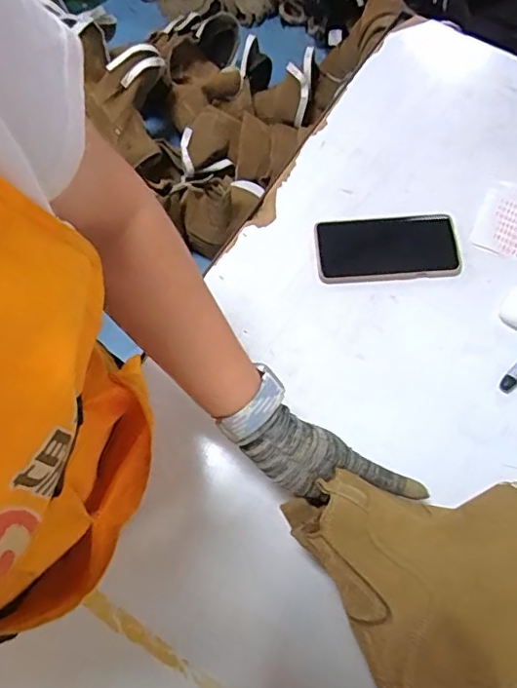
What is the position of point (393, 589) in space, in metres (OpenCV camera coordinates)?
(0.100, 0.181, 0.402)

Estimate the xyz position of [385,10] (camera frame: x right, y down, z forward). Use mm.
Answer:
(332, -872, 1420)

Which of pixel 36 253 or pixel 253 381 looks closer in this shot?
pixel 36 253

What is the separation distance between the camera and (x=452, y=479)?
556 millimetres

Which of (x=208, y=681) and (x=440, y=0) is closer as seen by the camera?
(x=208, y=681)

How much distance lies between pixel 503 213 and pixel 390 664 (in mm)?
523

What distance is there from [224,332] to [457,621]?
26.9cm

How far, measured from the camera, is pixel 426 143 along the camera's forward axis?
0.721m

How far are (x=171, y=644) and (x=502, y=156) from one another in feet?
2.271

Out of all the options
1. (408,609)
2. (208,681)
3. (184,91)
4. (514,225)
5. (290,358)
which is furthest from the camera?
(184,91)

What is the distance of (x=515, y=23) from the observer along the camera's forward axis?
1219mm

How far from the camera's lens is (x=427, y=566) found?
1.354 feet

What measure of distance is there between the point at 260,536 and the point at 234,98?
1.433 m

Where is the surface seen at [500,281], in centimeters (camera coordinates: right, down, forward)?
(28.1, -7.3, 63.1)

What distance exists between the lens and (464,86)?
2.417ft

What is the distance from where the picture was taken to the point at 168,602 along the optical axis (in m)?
0.529

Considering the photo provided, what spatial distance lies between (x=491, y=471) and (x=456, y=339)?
14.4cm

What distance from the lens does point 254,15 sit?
195.7cm

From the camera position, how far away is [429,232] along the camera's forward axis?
653 mm

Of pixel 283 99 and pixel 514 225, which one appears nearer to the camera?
pixel 514 225

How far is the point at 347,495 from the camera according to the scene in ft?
1.415

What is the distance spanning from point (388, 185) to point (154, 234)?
1.310ft

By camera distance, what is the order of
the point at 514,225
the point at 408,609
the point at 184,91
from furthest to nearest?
the point at 184,91 > the point at 514,225 > the point at 408,609
